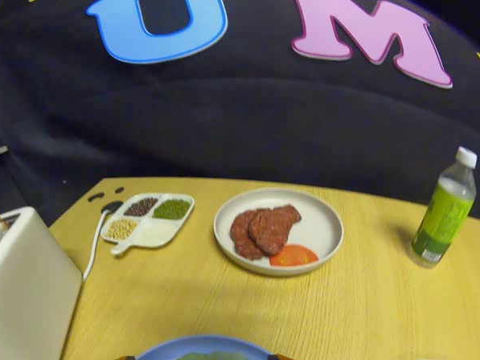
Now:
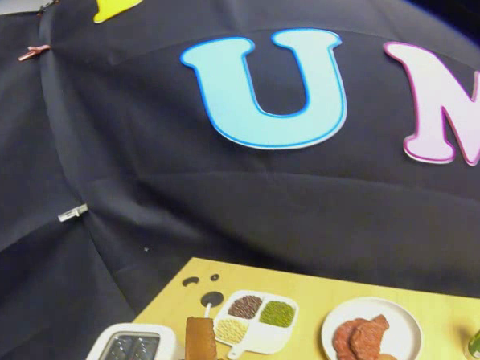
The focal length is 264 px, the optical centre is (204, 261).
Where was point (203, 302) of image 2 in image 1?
[103, 211]
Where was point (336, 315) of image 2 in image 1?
[234, 204]
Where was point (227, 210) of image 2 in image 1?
[127, 126]
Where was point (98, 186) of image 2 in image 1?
[17, 128]
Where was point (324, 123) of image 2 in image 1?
[207, 34]
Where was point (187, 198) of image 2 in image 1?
[91, 122]
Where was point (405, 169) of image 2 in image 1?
[298, 67]
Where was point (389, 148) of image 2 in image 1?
[278, 50]
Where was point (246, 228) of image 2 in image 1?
[147, 141]
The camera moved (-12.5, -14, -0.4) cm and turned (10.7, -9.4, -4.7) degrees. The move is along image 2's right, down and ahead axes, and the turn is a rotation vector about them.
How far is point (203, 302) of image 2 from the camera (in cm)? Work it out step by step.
Match in image 1: (103, 211)
Lens distortion: too large to triangulate
Depth ≈ 60.7 cm
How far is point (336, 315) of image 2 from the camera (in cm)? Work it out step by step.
Match in image 1: (234, 204)
Lens distortion: too large to triangulate
Depth ≈ 46.4 cm
